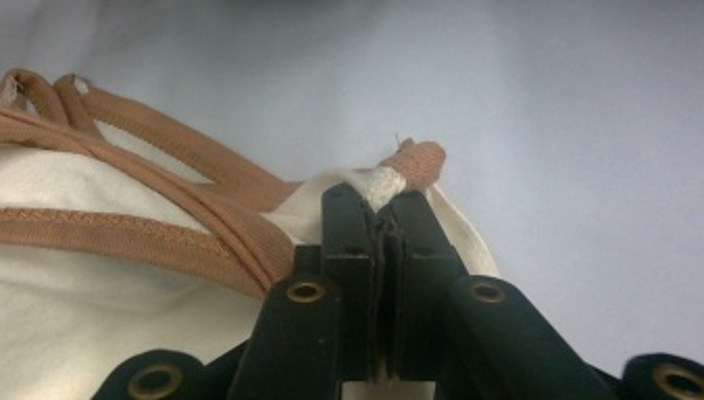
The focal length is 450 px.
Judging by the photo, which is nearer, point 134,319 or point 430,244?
point 430,244

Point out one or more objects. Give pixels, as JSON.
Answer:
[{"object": "tan straps", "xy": [144, 236]}]

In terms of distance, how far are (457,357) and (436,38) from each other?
0.114 meters

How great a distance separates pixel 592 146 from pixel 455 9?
65 millimetres

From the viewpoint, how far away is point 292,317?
0.066 m

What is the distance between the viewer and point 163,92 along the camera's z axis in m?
0.155

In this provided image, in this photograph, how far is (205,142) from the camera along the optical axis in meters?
0.143

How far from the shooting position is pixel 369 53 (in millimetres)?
153

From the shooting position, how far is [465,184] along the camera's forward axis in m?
0.132

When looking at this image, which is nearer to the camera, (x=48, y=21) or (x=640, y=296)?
(x=640, y=296)

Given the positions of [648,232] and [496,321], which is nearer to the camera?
[496,321]

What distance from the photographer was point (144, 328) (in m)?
0.115

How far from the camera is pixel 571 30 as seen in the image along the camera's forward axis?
0.150 metres

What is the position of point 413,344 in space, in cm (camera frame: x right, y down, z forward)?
(1.1, 2.5, 8.0)

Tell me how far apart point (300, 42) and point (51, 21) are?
105 millimetres

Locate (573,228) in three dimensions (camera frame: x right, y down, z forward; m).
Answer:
(0.059, 0.008, 0.124)

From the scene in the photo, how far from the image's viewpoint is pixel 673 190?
0.414ft

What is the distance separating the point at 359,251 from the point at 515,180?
0.069 meters
